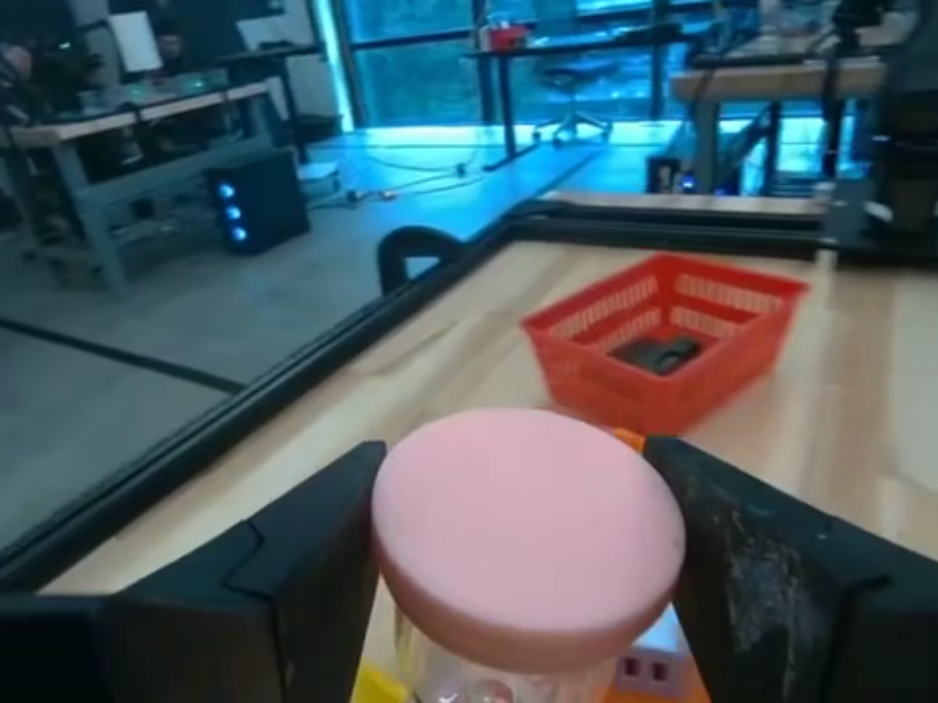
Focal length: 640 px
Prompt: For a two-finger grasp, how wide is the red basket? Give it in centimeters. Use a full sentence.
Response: The width of the red basket is 17.2 centimeters.

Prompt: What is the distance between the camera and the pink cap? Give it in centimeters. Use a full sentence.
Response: The pink cap is at a depth of 8.6 centimeters.

